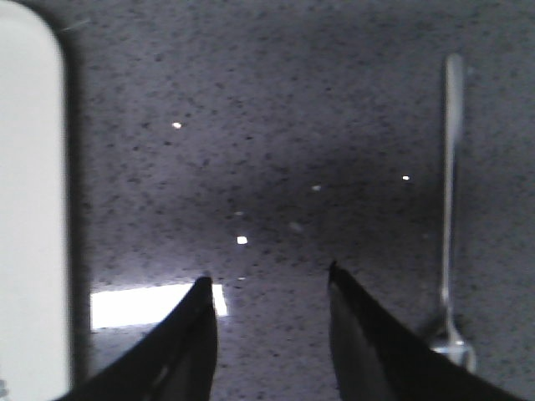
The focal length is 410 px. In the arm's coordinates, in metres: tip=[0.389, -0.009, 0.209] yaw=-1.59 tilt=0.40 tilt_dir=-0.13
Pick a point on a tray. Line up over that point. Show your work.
Tray: pixel (29, 210)
Spot straight below the gripper: (265, 259)
Gap right in the image ≈ -0.116 m
Gap up in the image ≈ 0.028 m
Image right, in the arm's axes = (cos(yaw), sin(yaw)) = (cos(-1.59), sin(-1.59)) = (-0.019, -1.000)
Image up, in the arm's axes = (-sin(yaw), cos(yaw)) = (1.000, -0.019)
Move = gap right * image right + gap up * image up = -0.116 * (-0.019, -1.000) + 0.028 * (1.000, -0.019) = (0.030, 0.115) m
Goal = tip + move = (0.389, -0.009) + (0.030, 0.115) = (0.419, 0.106) m
Distance to move = sqrt(0.030^2 + 0.115^2) = 0.119 m
Lined up before moving (within 0.02 m)? 0.119 >= 0.02, so no
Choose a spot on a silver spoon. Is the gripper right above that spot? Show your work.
Silver spoon: pixel (450, 184)
Spot straight below the gripper: (265, 259)
Gap right in the image ≈ 0.097 m
Gap up in the image ≈ 0.037 m
Image right, in the arm's axes = (cos(yaw), sin(yaw)) = (cos(-1.59), sin(-1.59)) = (-0.019, -1.000)
Image up, in the arm's axes = (-sin(yaw), cos(yaw)) = (1.000, -0.019)
Move = gap right * image right + gap up * image up = 0.097 * (-0.019, -1.000) + 0.037 * (1.000, -0.019) = (0.035, -0.098) m
Goal = tip + move = (0.389, -0.009) + (0.035, -0.098) = (0.424, -0.107) m
Distance to move = sqrt(0.035^2 + (-0.098)^2) = 0.104 m
Lined up (within 0.02 m)? 0.104 >= 0.02, so no
